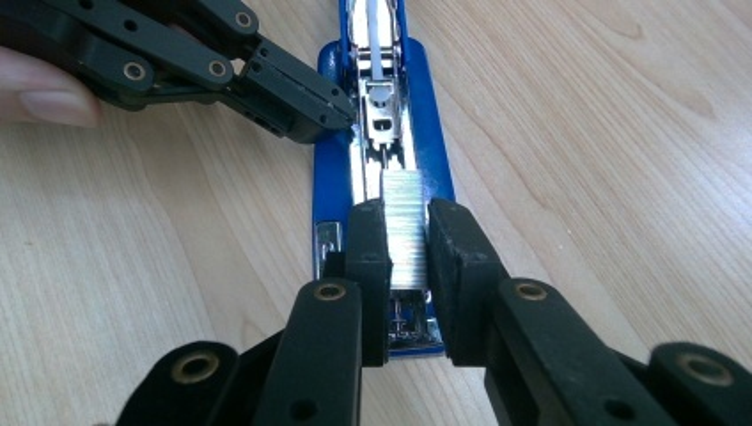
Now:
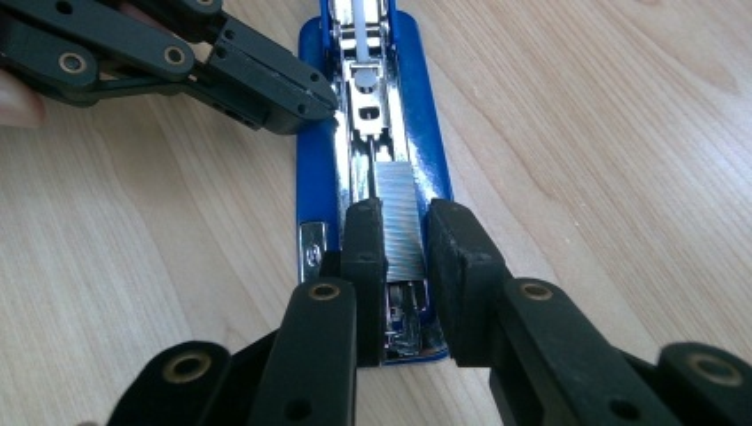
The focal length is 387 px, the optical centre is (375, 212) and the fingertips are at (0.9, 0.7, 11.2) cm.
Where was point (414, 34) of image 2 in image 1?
[422, 58]
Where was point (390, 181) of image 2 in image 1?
[400, 188]
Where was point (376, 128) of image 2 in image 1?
[388, 138]
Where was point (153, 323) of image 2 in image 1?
[175, 314]
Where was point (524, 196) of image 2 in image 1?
[520, 205]
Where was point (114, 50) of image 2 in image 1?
[168, 62]
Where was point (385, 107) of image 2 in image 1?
[396, 120]
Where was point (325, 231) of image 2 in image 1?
[339, 230]
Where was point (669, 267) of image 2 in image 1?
[655, 273]
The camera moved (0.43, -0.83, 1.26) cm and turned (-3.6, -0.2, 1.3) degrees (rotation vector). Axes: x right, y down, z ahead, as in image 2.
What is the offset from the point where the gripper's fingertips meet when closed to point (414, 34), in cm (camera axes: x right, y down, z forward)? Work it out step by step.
In image 1: (422, 58)
Lens distortion: small
Without the rotation = (422, 58) rotated by (3.6, 0.2, -1.3) degrees = (421, 28)
Disparity in x = 421 - 414 = 7 px, too small to triangulate
Depth ≈ 15.2 cm
Right of the camera = (x - centre x) * depth / focal length = (414 - 375) * 15.2 / 387 = 1.5 cm
Down from the camera = (y - centre y) * depth / focal length = (34 - 212) * 15.2 / 387 = -7.0 cm
Offset = (right, down, depth) - fingertips = (1.5, -7.0, 15.2) - (0.9, 0.7, 11.2) = (0.6, -7.7, 4.0) cm
Between the fingers? no
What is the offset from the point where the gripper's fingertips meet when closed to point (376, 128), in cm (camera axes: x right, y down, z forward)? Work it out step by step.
In image 1: (388, 138)
Lens distortion: small
Without the rotation = (388, 138) rotated by (3.6, 0.2, -1.3) degrees = (388, 112)
Disparity in y = 112 - 128 = -16 px
Pixels from centre = 112 - 212 = -100 px
Depth = (focal length * move down - pixels from centre * move ahead) / disparity = (387 * (-0.83) - (-100) * 1.26) / (-16) = (-321.21 - (-126)) / (-16) = -195.21 / (-16) = 12.2 cm
Right of the camera = (x - centre x) * depth / focal length = (376 - 375) * 12.2 / 387 = 0.0 cm
Down from the camera = (y - centre y) * depth / focal length = (128 - 212) * 12.2 / 387 = -2.6 cm
Offset = (right, down, depth) - fingertips = (0.0, -2.6, 12.2) - (0.9, 0.7, 11.2) = (-0.9, -3.3, 1.0) cm
Between the fingers? no
